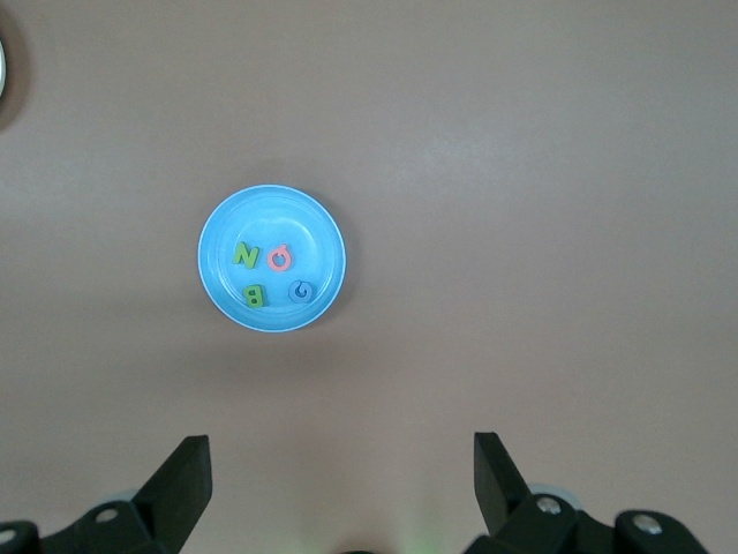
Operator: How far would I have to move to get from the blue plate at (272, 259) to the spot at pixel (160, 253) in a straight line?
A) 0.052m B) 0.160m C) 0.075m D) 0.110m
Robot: B
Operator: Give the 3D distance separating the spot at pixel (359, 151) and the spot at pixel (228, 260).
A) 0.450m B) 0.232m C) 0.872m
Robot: B
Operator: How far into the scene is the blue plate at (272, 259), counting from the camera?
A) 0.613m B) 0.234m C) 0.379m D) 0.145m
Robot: A
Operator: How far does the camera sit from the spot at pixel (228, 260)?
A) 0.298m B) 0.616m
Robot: B
